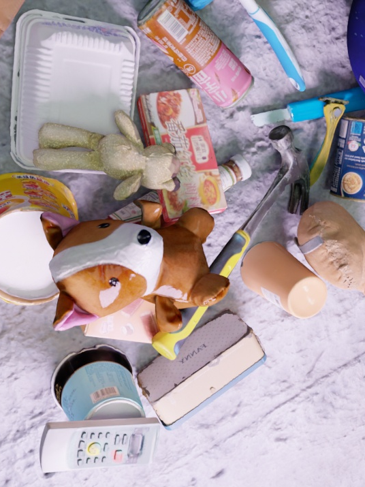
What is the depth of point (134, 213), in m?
0.752
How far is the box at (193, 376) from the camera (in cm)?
84.8
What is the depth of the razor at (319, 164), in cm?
85.0
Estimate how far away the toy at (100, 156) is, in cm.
66.9
